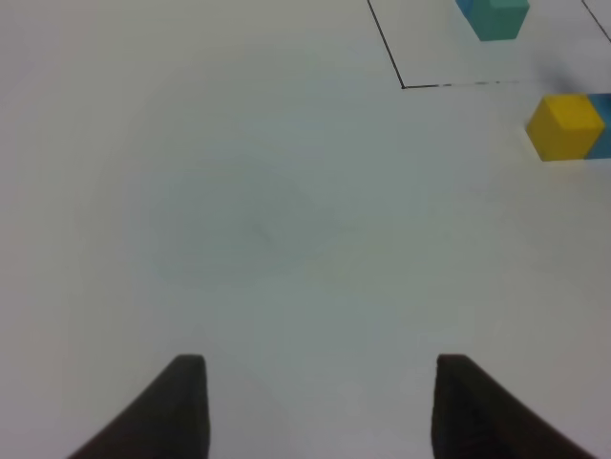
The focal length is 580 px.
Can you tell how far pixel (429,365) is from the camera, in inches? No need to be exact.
14in
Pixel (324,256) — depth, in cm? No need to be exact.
38cm
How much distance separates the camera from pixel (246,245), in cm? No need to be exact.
38cm
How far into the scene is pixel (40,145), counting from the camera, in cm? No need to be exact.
42cm
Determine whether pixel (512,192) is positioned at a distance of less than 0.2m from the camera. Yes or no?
no
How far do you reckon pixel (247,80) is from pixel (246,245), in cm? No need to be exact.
16cm
